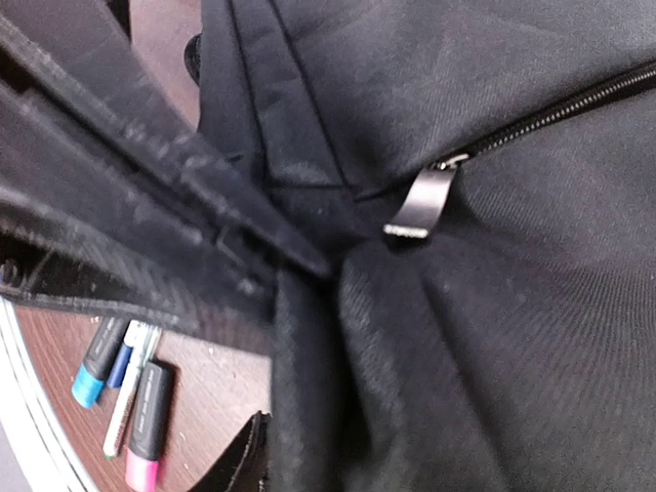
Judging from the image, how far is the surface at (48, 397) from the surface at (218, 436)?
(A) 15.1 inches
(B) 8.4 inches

(B)

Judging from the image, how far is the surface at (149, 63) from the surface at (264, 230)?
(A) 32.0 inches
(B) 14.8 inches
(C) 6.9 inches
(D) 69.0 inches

(B)

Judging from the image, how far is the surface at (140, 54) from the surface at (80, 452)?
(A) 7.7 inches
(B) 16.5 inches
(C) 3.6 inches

(B)

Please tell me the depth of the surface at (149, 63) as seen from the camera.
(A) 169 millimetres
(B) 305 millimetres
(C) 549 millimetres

(B)

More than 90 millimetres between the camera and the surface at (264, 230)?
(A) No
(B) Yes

(A)

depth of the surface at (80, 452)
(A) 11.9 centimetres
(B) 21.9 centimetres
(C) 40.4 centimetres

(B)

